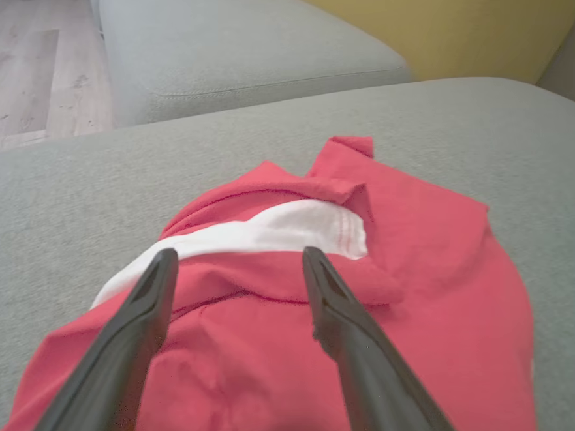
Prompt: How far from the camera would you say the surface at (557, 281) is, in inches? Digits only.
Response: 9.3

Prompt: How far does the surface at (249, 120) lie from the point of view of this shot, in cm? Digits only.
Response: 35.2

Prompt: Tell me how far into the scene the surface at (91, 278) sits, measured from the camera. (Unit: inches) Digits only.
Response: 7.2

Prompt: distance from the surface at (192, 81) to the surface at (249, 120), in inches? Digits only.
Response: 8.8

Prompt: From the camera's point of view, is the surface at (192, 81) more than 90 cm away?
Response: nope

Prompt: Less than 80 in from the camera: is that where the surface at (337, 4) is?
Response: yep

